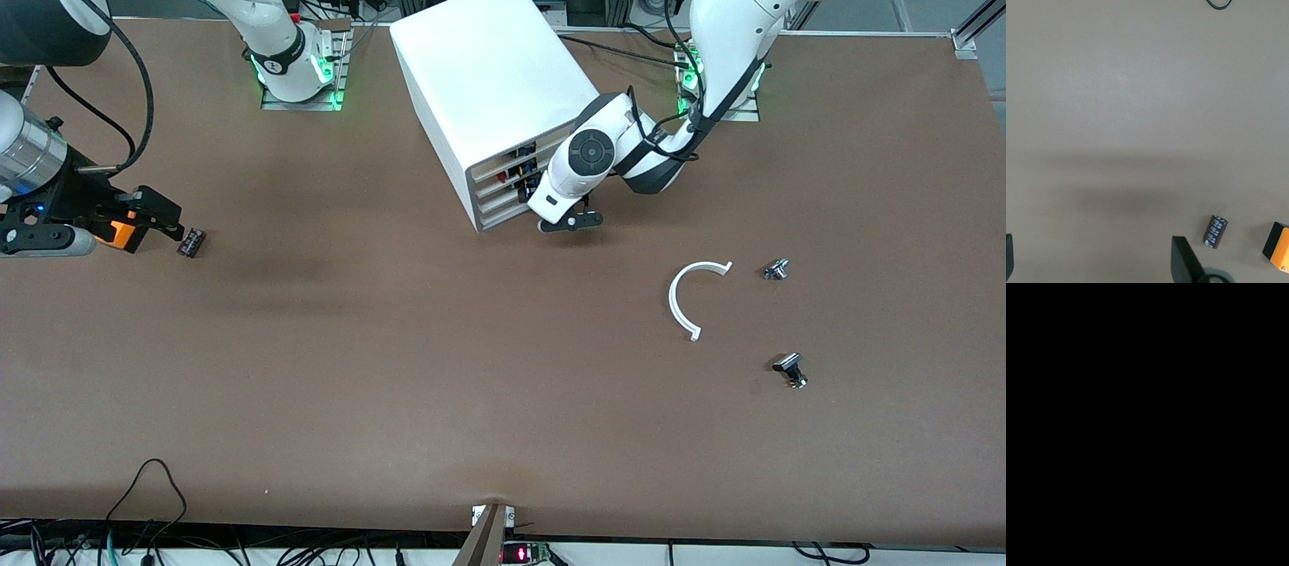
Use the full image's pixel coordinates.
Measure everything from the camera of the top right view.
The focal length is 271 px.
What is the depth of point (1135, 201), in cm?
57.3
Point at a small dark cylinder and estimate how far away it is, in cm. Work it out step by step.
Pixel: (1216, 231)
Edges: (1208, 246), (1221, 217)
Span in pixels = sqrt((1221 - 1208)^2 + (246 - 217)^2) = 32 px
Physical span ≈ 6.5 cm
Distance from the camera = focal length * physical span / span in pixels = 271 * 6.5 / 32 = 55.0 cm
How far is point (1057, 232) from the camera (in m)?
0.584
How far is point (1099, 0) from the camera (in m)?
0.531
